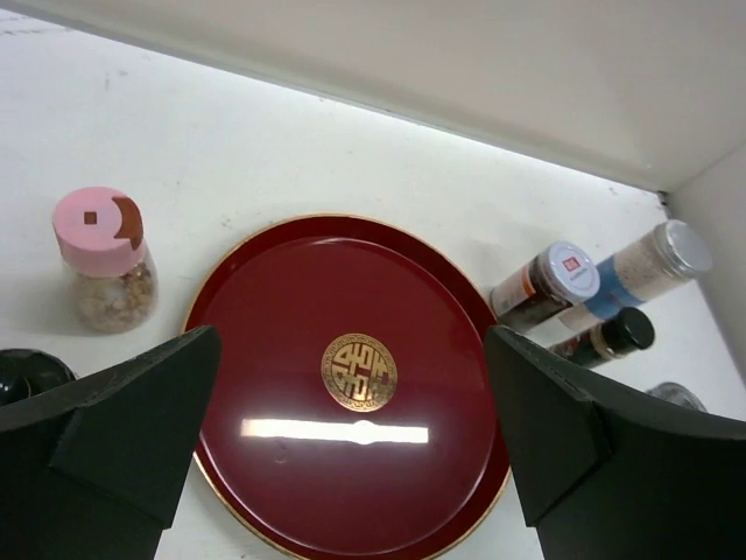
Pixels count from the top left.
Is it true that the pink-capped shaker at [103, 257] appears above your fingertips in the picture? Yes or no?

yes

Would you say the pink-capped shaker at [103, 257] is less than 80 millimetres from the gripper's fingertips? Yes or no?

no

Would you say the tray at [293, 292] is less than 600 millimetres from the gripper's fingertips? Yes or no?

yes

